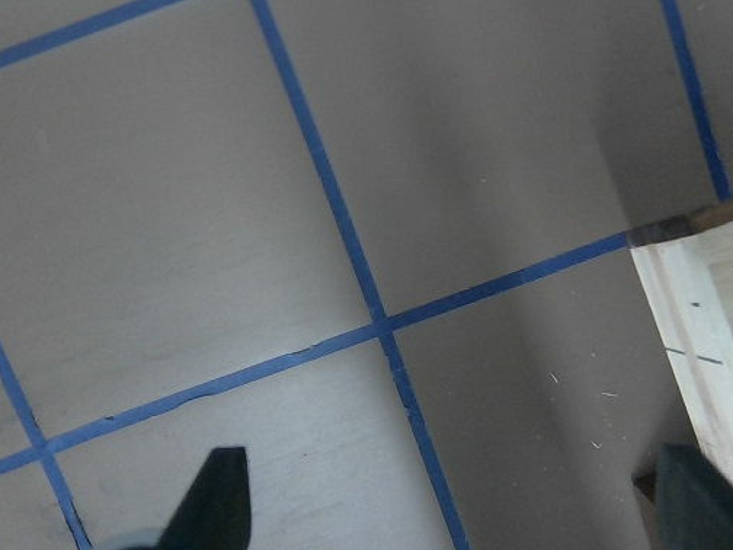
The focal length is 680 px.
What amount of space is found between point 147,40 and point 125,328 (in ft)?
0.592

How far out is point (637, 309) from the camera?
17.30 inches

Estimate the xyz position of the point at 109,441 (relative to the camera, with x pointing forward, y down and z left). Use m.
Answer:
(0.455, 0.110, 0.168)

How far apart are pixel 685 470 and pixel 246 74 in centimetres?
36.9

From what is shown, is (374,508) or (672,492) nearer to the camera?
(672,492)

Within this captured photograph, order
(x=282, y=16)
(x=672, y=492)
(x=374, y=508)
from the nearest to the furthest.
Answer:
(x=672, y=492)
(x=282, y=16)
(x=374, y=508)

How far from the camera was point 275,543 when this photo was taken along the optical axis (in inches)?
18.16

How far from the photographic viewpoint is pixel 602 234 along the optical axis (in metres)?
0.434

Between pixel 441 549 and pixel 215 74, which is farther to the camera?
pixel 441 549

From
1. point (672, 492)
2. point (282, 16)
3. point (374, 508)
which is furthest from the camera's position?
point (374, 508)

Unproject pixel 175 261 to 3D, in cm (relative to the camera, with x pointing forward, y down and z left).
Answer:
(44.1, -0.9, 12.1)

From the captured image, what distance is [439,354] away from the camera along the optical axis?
0.445 meters

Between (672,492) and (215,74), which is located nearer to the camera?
(672,492)

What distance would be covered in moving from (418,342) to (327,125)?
15.0 centimetres

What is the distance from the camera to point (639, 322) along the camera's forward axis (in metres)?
0.440

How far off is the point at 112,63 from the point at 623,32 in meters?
0.317

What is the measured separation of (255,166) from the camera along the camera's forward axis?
434mm

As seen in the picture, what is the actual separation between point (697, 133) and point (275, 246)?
0.918ft

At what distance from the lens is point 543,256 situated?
17.19 inches

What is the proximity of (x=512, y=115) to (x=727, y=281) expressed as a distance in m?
0.168

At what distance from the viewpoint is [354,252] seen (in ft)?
1.439

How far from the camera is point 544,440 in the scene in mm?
450

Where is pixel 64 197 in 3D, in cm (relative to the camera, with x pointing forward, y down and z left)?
(43.8, -4.9, 18.9)
